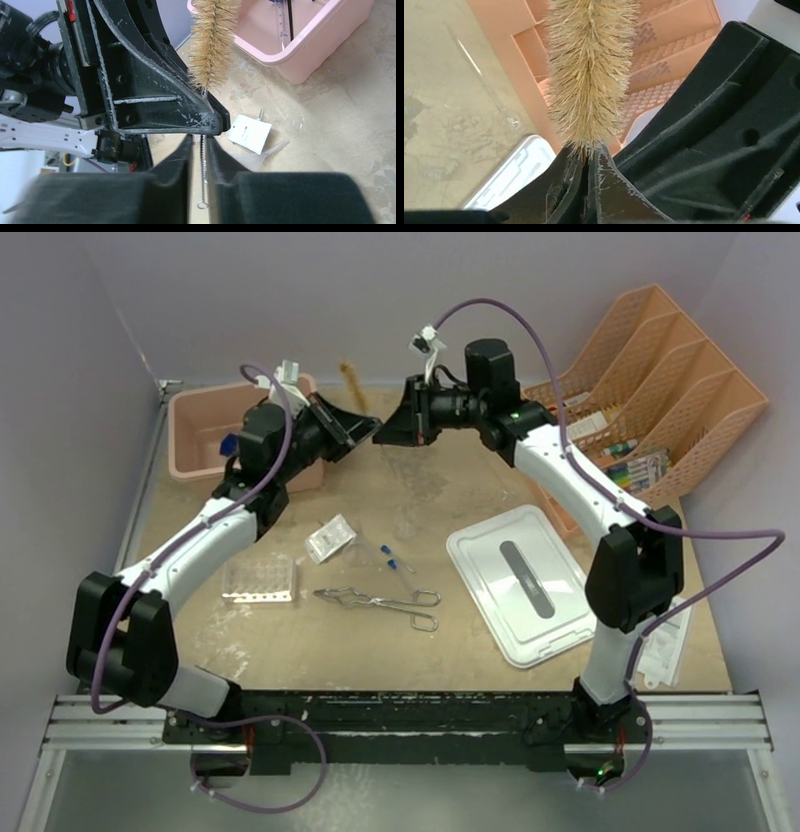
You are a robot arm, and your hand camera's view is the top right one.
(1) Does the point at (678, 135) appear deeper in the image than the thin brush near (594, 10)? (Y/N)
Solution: Y
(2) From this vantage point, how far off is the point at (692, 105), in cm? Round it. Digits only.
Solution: 17
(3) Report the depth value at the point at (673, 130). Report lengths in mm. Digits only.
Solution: 166
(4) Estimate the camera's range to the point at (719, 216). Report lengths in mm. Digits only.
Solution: 173
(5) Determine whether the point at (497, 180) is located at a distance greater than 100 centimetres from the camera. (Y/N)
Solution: N
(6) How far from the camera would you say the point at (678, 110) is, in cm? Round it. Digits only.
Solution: 17
